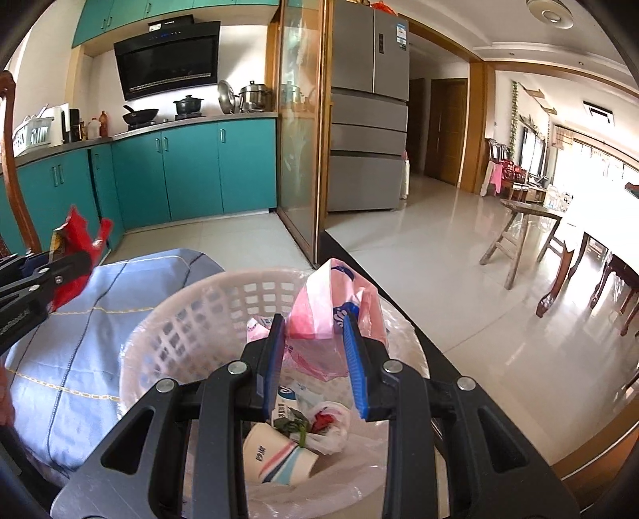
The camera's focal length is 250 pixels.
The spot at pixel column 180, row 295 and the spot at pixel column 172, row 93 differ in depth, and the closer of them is the spot at pixel column 180, row 295.
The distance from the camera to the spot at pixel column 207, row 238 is 1.5 m.
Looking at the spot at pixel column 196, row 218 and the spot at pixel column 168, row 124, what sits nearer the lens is the spot at pixel column 168, row 124.
